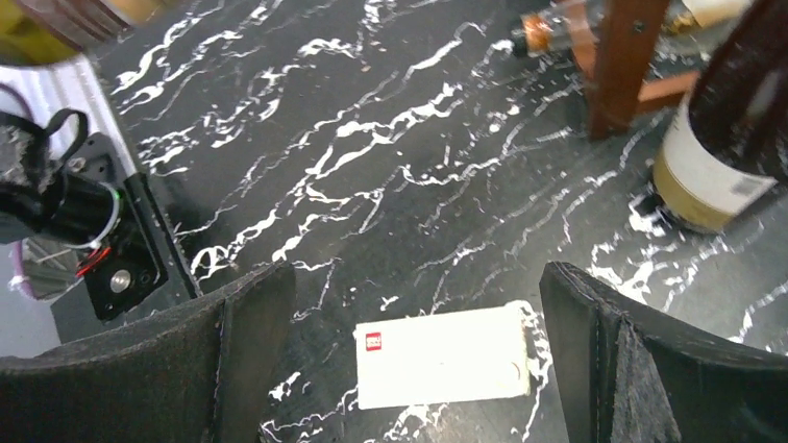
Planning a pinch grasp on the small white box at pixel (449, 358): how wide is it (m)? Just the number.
0.054
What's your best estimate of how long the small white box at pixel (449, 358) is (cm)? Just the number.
11.0
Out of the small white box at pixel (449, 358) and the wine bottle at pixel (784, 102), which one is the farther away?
small white box
